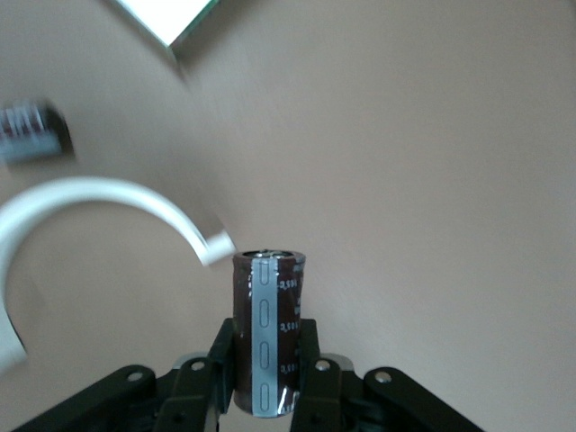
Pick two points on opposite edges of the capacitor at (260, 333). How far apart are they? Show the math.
True size ≈ 2.6 cm
Edges: (234, 333), (299, 333)
Size in the image = 299 - 234 = 65 px
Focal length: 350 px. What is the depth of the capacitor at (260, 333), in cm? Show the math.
Depth = focal length · true size / size in the image = 350 · 2.6 / 65 = 14.0 cm
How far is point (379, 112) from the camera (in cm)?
27.3
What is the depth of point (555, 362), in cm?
31.3
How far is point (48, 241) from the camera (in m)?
0.25
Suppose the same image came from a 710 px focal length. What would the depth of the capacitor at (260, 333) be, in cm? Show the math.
Depth = focal length · true size / size in the image = 710 · 2.6 / 65 = 28.4 cm
